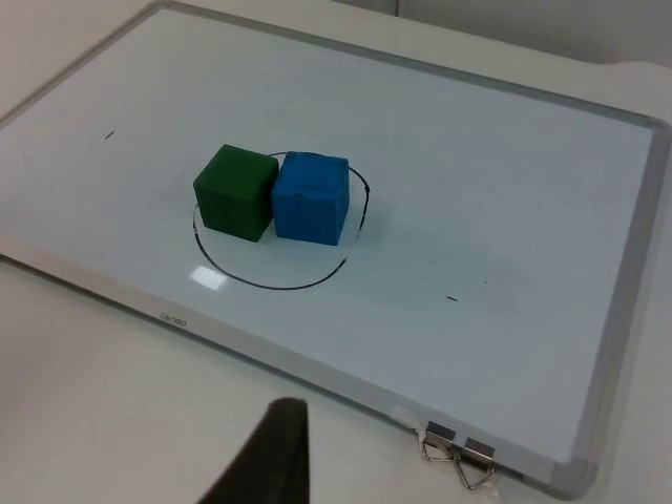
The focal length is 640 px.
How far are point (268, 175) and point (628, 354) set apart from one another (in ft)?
0.947

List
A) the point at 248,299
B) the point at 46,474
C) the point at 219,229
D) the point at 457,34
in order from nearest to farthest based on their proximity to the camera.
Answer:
the point at 46,474, the point at 248,299, the point at 219,229, the point at 457,34

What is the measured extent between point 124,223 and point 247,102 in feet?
0.614

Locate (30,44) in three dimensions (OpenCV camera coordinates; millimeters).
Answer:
(-340, -253, 724)

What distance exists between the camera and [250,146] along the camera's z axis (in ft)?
1.945

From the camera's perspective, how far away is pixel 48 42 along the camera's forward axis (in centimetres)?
72.5

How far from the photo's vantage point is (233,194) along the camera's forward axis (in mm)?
478

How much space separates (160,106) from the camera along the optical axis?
25.03 inches

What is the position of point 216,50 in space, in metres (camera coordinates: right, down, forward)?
(-0.128, -0.239, 0.701)

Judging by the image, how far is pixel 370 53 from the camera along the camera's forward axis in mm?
689

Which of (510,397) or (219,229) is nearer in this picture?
(510,397)

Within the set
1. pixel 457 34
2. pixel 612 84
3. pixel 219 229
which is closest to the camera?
pixel 219 229

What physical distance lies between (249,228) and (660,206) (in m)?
0.340

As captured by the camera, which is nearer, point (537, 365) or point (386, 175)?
point (537, 365)

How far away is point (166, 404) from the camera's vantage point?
1.387 ft

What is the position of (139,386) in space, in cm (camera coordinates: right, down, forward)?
(-13.1, 7.8, 43.2)

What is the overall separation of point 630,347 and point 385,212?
0.209 meters

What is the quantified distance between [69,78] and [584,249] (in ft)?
1.751

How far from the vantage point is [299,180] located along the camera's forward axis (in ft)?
1.581

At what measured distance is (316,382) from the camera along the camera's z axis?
42.8cm

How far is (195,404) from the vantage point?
1.387 feet

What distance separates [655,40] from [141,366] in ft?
2.006

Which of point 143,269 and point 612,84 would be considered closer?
point 143,269
